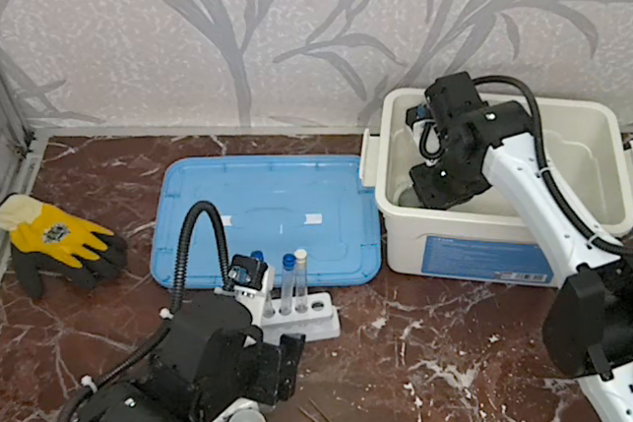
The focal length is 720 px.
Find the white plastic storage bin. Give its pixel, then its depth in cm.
(600, 169), 104.0 cm
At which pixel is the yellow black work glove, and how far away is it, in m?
(47, 244), 1.070 m
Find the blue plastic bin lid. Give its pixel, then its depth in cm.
(327, 209), 113.5 cm
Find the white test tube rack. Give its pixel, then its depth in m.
(312, 316), 0.973 m
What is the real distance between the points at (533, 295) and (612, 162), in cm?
21.7
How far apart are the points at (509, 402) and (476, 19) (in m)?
0.577
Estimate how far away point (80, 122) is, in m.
1.274
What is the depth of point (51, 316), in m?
1.022
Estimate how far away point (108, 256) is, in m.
1.061
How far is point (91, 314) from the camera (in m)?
1.027
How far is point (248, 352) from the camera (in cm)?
73.0
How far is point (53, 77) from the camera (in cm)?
120.1
